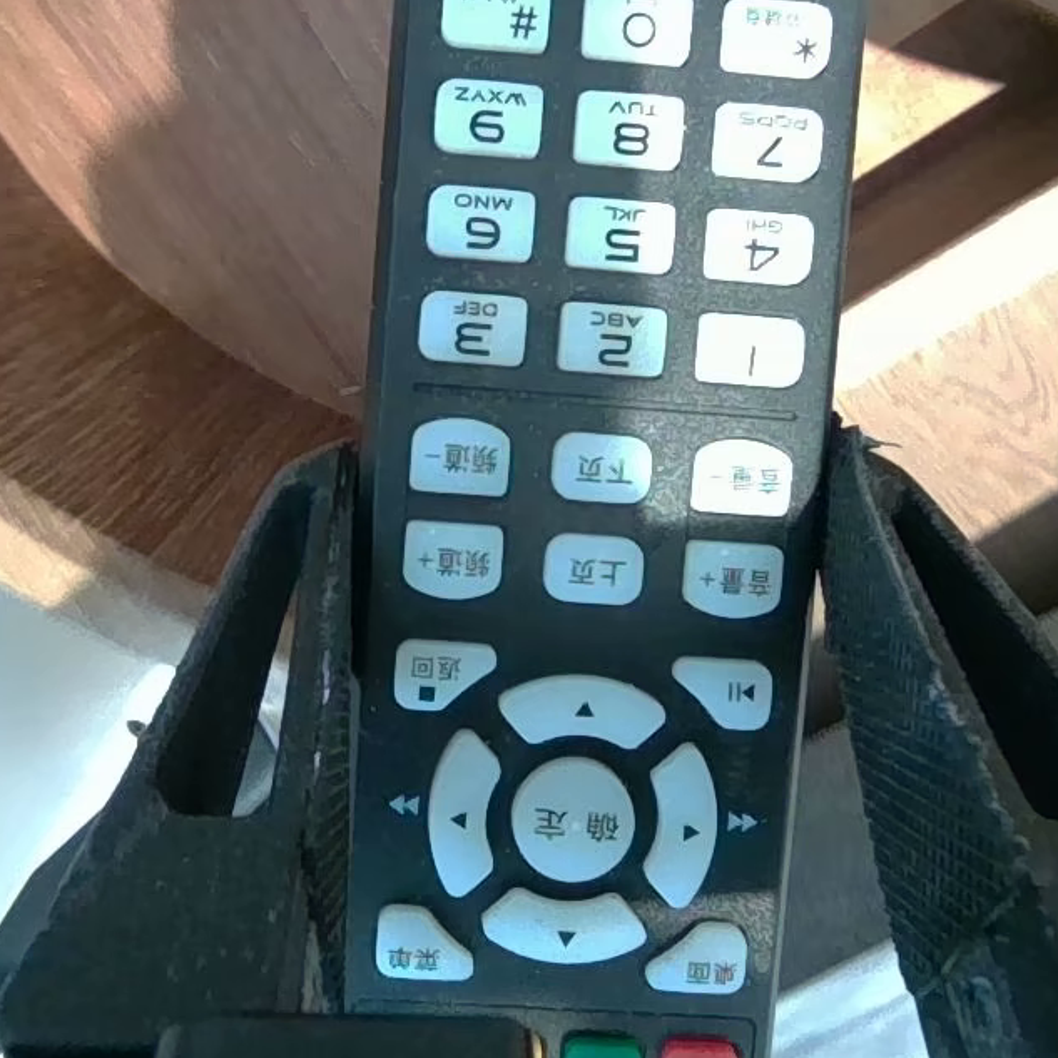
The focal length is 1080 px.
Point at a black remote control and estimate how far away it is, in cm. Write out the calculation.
Position in the image: (610, 363)
Edge pixels: (366, 439), (818, 472)
Size in pixels = √((818 - 366)² + (472 - 439)²) = 453 px
Real size ≈ 4.7 cm
Depth = focal length × real size / size in pixels = 1080 × 4.7 / 453 = 11.2 cm
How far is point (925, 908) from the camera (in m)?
0.086
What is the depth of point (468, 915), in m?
0.113
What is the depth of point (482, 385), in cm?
11.0
